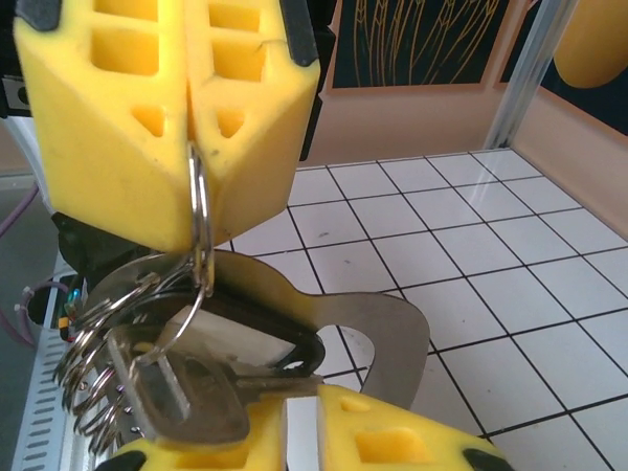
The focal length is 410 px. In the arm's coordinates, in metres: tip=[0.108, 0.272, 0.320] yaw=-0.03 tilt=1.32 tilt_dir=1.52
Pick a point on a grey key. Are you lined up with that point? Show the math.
Grey key: pixel (183, 391)
Going straight down, the gripper lands at: (301, 408)
Gap right in the picture: about -0.022 m
Gap up in the picture: about -0.010 m, after correcting for the viewing angle (in raw pixels, the point is above the landing spot)
Picture right, in the arm's axes = (cos(yaw), sin(yaw)) = (cos(-0.03), sin(-0.03)) = (1.000, -0.030)
Picture up, in the arm's axes = (-sin(yaw), cos(yaw)) = (0.030, 1.000)
Move = gap right * picture right + gap up * picture up = -0.022 * (1.000, -0.030) + (-0.010) * (0.030, 1.000) = (-0.022, -0.009) m
Goal = tip + move = (0.108, 0.272) + (-0.022, -0.009) = (0.086, 0.263) m
Distance to move = sqrt((-0.022)^2 + (-0.009)^2) = 0.024 m
Lined up (within 0.02 m)? 0.024 >= 0.02, so no
